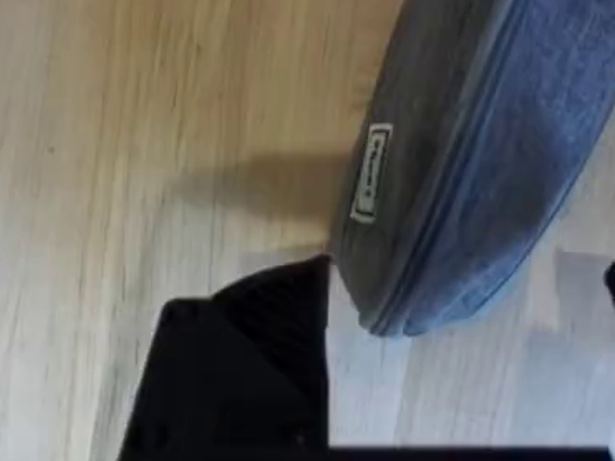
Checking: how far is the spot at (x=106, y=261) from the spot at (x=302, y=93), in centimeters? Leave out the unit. 11.9
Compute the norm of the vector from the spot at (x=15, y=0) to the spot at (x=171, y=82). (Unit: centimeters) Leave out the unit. 8.3
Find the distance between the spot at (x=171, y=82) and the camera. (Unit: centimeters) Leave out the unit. 27.7
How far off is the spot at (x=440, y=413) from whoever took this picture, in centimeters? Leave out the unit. 26.8
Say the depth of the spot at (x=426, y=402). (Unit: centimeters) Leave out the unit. 26.8
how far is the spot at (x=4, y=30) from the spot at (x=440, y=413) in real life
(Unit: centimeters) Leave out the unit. 26.6
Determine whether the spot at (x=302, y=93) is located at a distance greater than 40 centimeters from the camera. nope
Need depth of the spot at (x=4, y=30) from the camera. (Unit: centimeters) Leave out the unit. 28.7
